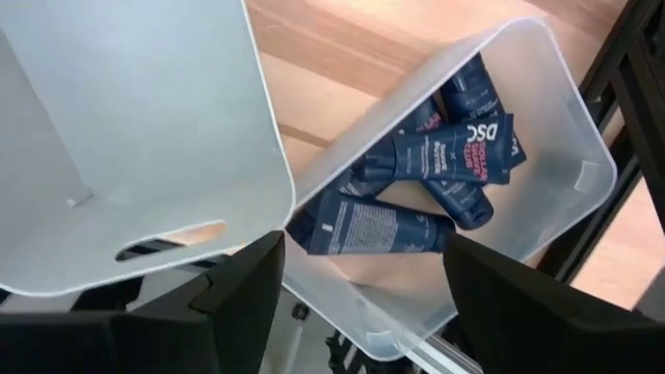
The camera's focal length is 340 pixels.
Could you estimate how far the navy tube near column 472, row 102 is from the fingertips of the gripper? About 14 centimetres.
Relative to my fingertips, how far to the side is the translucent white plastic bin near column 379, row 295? 3 centimetres to the right.
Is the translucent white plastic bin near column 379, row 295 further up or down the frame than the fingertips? Down.
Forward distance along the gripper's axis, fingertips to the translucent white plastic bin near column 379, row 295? About 13 centimetres.
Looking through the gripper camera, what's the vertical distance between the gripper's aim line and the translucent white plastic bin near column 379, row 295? 12 centimetres down.
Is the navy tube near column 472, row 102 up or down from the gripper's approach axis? Up.
